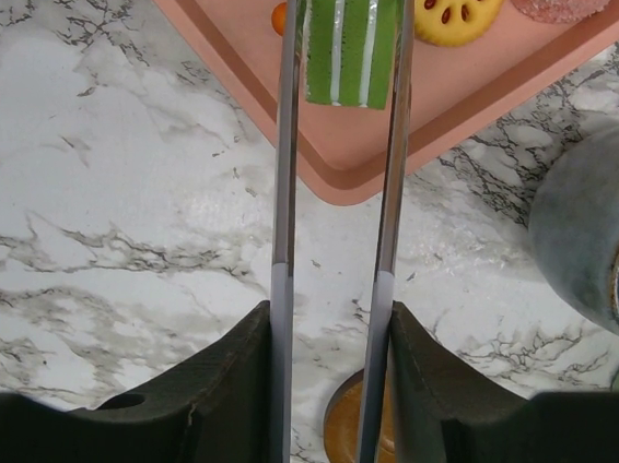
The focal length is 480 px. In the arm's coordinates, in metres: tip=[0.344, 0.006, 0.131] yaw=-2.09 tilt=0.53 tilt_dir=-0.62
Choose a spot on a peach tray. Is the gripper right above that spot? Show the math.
Peach tray: at (478, 79)
Where the gripper would land: (327, 213)
Offset right in the picture: about 0.071 m
Offset up in the picture: about 0.068 m
Picture right, in the arm's axes = (cos(yaw), sin(yaw)) = (cos(-2.09), sin(-2.09)) = (-0.496, -0.868)
Picture up, in the arm's axes = (-sin(yaw), cos(yaw)) = (0.868, -0.496)
Move = offset right * picture right + offset up * picture up = 0.071 * (-0.496, -0.868) + 0.068 * (0.868, -0.496) = (0.024, -0.095) m
Target = tip + move = (0.344, 0.006) + (0.024, -0.095) = (0.368, -0.089) m
Distance to move = sqrt(0.024^2 + (-0.095)^2) = 0.098 m
Lined up (within 0.02 m)? 0.098 >= 0.02, so no
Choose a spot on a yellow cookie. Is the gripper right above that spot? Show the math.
Yellow cookie: at (455, 6)
Where the gripper would land: (327, 213)
Offset right in the picture: about 0.056 m
Offset up in the picture: about 0.098 m
Picture right, in the arm's axes = (cos(yaw), sin(yaw)) = (cos(-2.09), sin(-2.09)) = (-0.496, -0.868)
Picture up, in the arm's axes = (-sin(yaw), cos(yaw)) = (0.868, -0.496)
Move = offset right * picture right + offset up * picture up = 0.056 * (-0.496, -0.868) + 0.098 * (0.868, -0.496) = (0.057, -0.097) m
Target = tip + move = (0.344, 0.006) + (0.057, -0.097) = (0.401, -0.091) m
Distance to move = sqrt(0.057^2 + (-0.097)^2) = 0.113 m
Lined up (within 0.02 m)? 0.113 >= 0.02, so no
